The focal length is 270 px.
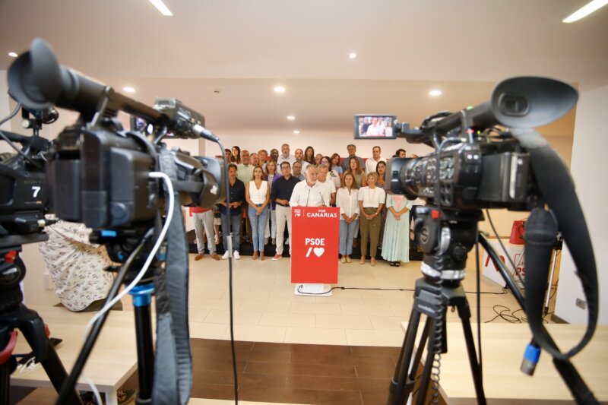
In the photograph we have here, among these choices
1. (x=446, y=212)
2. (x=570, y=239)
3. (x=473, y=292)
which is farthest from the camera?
(x=473, y=292)

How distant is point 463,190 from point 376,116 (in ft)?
1.75

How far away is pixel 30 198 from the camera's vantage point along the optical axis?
1095mm

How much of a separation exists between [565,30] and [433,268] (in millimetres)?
2309

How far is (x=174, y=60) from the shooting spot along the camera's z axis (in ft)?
8.54

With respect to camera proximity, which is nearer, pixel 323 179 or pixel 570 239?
pixel 570 239

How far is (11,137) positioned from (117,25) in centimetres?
151

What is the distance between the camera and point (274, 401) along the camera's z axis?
1690mm

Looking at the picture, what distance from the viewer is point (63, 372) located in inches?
43.6

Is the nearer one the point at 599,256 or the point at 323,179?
the point at 599,256

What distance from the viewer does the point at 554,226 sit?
2.15 feet

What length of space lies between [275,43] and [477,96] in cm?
386

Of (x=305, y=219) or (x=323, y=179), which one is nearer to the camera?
(x=305, y=219)

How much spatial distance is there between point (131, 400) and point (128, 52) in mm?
2795

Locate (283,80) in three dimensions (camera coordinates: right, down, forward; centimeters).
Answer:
(-27, -158, 348)

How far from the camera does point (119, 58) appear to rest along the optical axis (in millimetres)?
2564

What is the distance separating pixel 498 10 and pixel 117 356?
3.00 metres

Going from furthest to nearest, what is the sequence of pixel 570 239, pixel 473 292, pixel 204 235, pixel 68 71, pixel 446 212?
pixel 204 235
pixel 473 292
pixel 446 212
pixel 570 239
pixel 68 71

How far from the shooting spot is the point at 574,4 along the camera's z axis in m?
1.71

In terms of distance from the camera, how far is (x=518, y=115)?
2.30 ft

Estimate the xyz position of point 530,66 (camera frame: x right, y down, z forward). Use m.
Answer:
(2.09, -1.26, 2.49)

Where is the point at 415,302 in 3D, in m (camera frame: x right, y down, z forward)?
(0.40, 0.36, 0.97)

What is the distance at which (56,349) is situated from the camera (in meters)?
1.39
